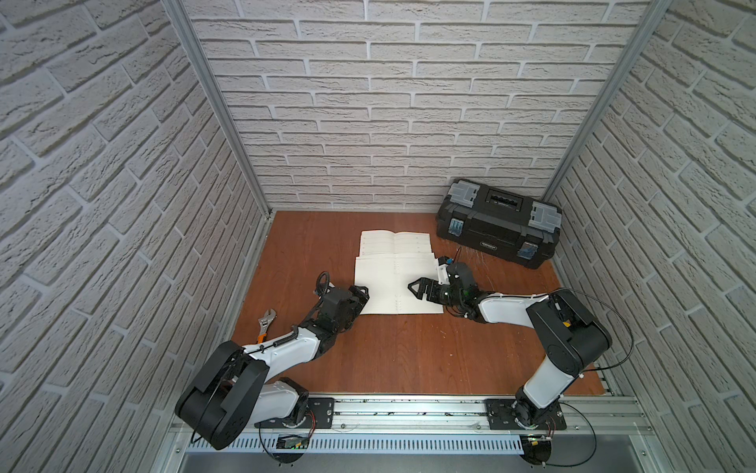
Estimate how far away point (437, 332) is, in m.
0.901
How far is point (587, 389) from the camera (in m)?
0.800
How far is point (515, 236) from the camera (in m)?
0.957
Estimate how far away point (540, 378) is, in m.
0.594
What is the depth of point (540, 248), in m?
0.947
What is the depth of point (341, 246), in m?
1.112
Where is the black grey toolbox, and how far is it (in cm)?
(517, 229), 94.9 cm
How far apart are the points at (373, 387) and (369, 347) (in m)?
0.113
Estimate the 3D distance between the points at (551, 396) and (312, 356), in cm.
50.9
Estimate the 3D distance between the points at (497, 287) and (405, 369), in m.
0.425
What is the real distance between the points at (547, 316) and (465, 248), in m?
0.624
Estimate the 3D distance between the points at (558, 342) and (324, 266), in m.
0.777
